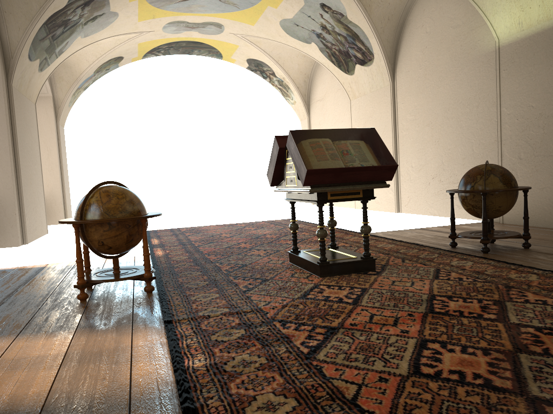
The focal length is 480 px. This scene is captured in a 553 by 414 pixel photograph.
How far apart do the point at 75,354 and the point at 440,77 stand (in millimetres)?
12139

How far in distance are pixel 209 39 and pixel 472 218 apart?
44.5 feet

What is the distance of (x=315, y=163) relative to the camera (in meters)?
5.91

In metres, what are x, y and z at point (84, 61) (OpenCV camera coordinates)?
(-7.62, -6.17, 18.99)

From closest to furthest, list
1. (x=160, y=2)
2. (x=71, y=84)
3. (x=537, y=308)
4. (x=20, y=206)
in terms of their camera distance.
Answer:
1. (x=537, y=308)
2. (x=20, y=206)
3. (x=160, y=2)
4. (x=71, y=84)

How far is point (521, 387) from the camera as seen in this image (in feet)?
9.24

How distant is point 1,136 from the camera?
39.5ft

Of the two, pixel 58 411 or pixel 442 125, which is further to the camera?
pixel 442 125

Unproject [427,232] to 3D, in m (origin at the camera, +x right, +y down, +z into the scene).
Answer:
(3.29, 0.34, 10.40)

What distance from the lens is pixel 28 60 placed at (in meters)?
13.2

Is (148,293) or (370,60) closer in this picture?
(148,293)

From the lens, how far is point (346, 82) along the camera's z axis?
18039 mm

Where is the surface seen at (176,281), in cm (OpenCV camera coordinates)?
(-136, 89, 653)

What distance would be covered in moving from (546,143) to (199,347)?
29.5ft

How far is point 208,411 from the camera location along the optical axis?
276cm

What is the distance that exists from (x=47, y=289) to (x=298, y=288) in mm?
3565

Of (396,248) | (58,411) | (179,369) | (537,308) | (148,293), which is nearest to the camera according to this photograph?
(58,411)

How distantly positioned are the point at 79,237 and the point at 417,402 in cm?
448

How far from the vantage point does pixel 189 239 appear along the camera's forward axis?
11.4 m

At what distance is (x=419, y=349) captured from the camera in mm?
3513

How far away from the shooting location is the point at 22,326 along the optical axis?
483cm

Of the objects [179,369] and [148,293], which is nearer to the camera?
[179,369]

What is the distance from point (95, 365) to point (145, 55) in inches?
802
